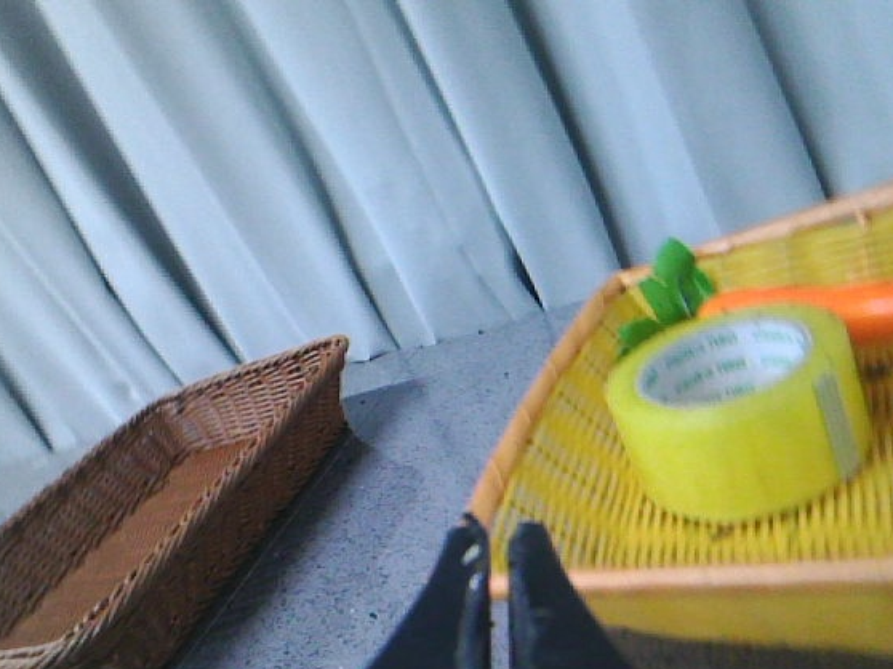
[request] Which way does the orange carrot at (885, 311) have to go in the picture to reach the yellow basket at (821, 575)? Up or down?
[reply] down
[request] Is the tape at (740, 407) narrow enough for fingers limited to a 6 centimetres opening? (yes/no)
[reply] no
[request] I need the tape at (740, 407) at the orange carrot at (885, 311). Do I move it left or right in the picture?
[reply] right
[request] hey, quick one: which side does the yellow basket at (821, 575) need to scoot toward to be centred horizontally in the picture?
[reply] left
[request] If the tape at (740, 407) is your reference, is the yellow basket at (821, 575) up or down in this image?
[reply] down
